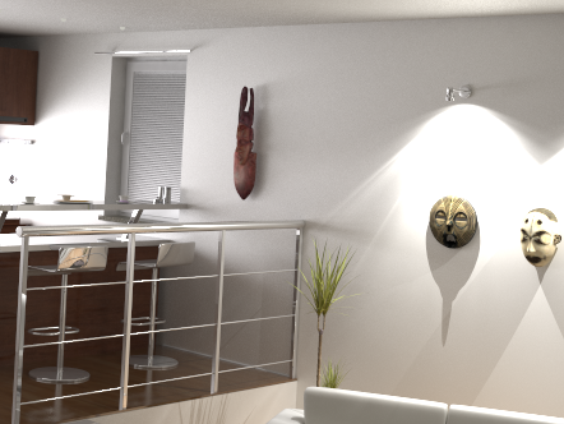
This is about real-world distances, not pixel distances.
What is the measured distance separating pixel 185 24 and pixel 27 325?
2.35 metres

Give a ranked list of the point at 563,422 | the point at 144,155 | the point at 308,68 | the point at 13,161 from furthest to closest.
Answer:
1. the point at 13,161
2. the point at 144,155
3. the point at 308,68
4. the point at 563,422

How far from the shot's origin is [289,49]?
7.55 metres

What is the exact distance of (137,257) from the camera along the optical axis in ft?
26.5

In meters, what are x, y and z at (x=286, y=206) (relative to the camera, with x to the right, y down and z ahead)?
(0.02, -0.04, 7.59)

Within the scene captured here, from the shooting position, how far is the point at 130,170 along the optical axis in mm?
8780

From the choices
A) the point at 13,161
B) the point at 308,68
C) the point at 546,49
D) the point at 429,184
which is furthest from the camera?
the point at 13,161

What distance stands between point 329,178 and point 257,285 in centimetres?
96

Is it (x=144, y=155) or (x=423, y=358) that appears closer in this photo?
(x=423, y=358)

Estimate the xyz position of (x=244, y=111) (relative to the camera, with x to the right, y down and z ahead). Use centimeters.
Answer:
(-26, -69, 770)

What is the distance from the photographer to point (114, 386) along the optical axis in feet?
22.7

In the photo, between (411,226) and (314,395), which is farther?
(411,226)

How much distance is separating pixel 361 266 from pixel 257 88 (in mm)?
1470

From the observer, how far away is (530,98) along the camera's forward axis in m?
6.44

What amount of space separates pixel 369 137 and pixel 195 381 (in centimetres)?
191

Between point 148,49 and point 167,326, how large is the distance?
82.6 inches

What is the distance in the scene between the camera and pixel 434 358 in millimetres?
6872

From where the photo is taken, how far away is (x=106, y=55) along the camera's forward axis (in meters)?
8.75

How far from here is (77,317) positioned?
7.70m

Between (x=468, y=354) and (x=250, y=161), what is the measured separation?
1.99 m

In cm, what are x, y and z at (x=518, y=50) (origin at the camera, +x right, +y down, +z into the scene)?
(134, -93, 647)

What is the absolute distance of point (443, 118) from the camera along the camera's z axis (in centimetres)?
680

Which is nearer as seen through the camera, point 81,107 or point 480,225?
point 480,225
